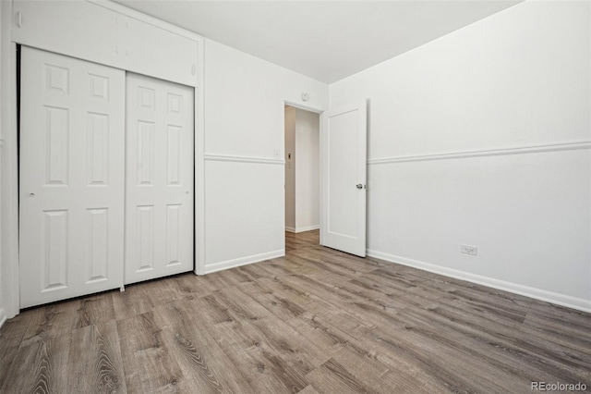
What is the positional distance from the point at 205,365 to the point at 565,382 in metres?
1.76

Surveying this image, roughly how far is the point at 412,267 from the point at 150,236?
282 cm

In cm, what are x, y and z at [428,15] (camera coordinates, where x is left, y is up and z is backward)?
(-122, 167, -228)

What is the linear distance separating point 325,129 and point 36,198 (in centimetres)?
326

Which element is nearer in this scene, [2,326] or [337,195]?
[2,326]

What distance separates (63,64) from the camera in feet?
6.33

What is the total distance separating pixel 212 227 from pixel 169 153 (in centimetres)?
87

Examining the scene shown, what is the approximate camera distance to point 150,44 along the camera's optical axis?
230 centimetres

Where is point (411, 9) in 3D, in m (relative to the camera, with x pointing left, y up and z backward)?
(-1.03, 1.67, -2.21)

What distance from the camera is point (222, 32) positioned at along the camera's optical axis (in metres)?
2.57

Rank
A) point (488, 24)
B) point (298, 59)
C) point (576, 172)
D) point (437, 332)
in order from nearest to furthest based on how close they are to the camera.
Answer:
point (437, 332) → point (576, 172) → point (488, 24) → point (298, 59)

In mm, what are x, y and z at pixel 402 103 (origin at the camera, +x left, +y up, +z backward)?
(-1287, 1131, -2984)

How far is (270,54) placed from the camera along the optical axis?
2975 mm

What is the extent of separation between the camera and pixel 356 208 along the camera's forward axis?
332 centimetres

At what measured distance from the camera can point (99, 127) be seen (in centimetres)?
208

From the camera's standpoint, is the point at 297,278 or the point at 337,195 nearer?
the point at 297,278

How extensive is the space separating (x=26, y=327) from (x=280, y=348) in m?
1.68

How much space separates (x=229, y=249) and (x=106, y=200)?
1256mm

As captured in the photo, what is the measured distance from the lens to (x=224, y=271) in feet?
8.95

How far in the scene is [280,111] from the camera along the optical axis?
10.7ft

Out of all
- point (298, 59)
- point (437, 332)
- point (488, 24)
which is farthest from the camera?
point (298, 59)

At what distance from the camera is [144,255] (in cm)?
235

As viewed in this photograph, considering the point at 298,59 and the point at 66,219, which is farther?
the point at 298,59
